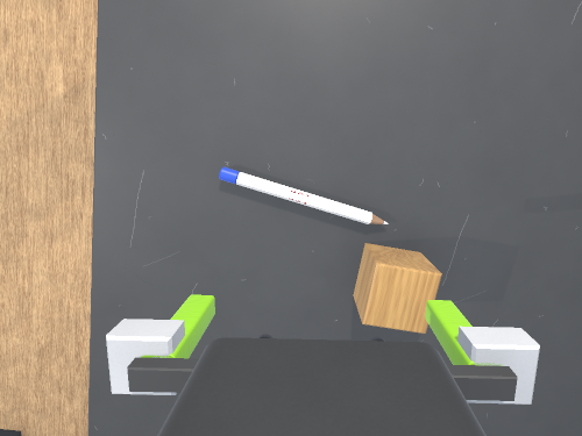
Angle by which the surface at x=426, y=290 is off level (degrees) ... 0
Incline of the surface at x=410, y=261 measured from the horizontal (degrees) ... 90
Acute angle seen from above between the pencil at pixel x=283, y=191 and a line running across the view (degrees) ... 17
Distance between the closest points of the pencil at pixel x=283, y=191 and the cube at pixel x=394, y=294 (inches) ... 0.7
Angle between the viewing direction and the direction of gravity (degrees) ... 14
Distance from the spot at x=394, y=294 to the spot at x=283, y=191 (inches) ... 4.4
